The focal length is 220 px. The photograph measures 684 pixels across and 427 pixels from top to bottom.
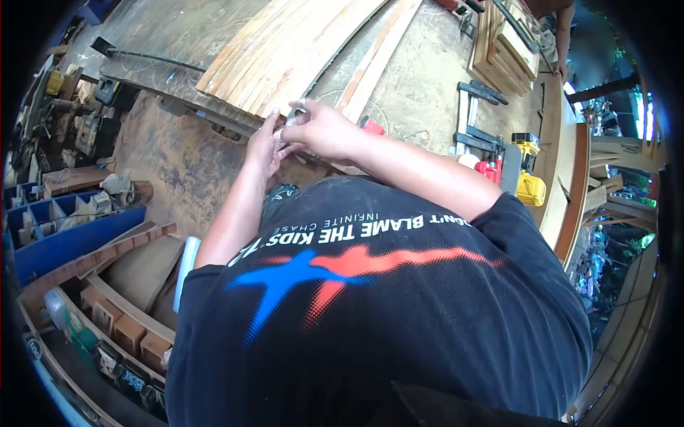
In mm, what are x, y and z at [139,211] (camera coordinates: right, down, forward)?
(-1433, -70, 1109)

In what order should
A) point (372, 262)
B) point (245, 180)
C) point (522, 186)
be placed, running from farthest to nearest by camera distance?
1. point (522, 186)
2. point (245, 180)
3. point (372, 262)

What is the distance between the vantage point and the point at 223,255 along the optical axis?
0.320m

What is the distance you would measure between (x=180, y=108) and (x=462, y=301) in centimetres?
126.6

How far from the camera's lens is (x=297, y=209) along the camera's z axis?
294mm

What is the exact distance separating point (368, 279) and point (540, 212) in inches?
31.62

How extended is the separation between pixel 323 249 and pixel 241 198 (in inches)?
8.47

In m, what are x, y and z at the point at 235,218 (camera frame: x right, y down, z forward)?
(-0.174, -0.003, 0.348)

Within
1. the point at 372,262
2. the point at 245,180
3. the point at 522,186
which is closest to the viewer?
the point at 372,262

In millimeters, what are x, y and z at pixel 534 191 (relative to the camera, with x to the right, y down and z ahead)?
(555, -82, 423)

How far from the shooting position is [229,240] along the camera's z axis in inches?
13.13

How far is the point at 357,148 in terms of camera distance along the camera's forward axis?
27.4 centimetres

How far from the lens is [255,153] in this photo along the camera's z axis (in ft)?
1.230

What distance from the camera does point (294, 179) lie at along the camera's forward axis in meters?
1.346

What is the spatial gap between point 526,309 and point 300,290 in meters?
0.194

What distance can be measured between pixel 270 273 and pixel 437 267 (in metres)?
0.152

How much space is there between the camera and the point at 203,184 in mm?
1223

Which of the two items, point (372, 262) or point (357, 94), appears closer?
point (372, 262)

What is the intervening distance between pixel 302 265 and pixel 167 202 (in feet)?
5.013

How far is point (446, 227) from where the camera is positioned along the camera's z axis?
0.725 feet

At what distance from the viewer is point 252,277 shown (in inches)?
7.57
